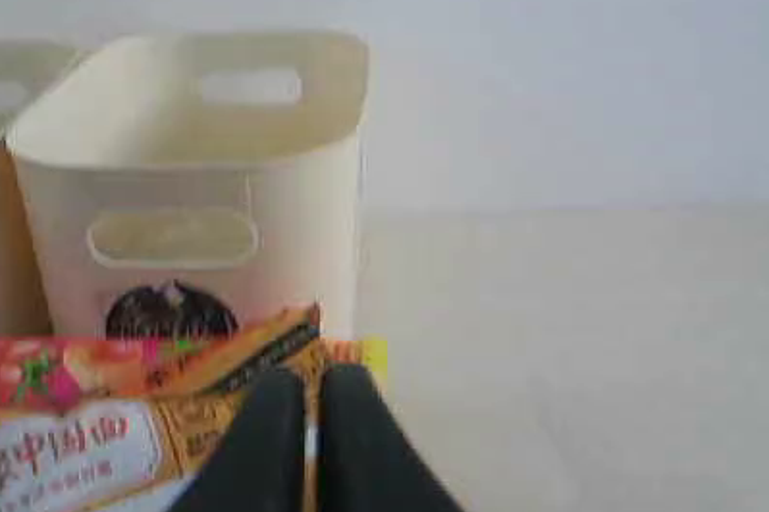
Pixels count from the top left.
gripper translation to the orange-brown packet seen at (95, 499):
left 8cm, down 15cm and forward 17cm
